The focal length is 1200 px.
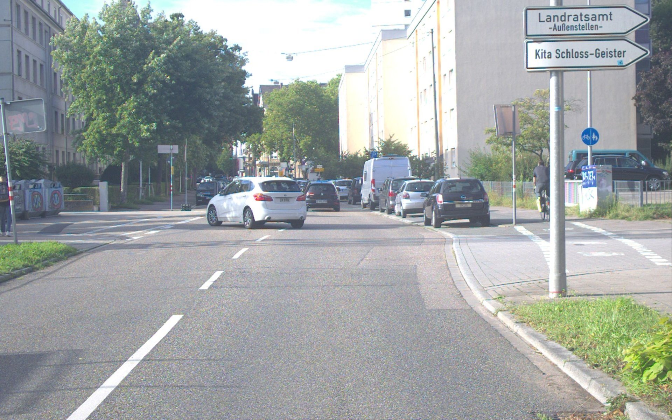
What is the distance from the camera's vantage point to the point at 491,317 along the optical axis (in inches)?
514

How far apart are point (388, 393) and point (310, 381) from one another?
77 centimetres

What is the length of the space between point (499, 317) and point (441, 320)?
64cm

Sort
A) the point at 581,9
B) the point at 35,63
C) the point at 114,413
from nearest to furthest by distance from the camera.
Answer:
the point at 114,413 → the point at 581,9 → the point at 35,63

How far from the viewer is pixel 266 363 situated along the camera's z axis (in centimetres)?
996

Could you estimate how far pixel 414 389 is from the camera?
8891 mm

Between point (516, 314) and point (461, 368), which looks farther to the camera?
point (516, 314)

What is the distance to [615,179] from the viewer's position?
3671cm

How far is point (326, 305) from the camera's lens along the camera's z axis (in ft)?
47.2

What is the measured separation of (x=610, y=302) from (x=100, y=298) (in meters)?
6.84

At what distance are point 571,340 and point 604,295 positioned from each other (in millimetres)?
3515

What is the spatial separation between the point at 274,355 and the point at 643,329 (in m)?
3.32

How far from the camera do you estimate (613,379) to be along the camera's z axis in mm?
8794

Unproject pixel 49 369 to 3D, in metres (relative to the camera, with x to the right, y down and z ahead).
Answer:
(-2.37, 1.36, 10.01)

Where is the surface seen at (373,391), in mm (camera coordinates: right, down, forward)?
(290, 1349, 8748)

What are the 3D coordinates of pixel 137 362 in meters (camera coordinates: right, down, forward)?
(-1.66, 1.32, 10.18)

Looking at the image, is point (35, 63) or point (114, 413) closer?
point (114, 413)

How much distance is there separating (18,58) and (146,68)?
631 inches

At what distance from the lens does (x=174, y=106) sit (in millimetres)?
62648

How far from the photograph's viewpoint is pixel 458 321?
1343cm

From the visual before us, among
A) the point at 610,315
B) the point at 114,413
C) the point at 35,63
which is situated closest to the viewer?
the point at 114,413

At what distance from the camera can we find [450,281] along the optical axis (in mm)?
16893
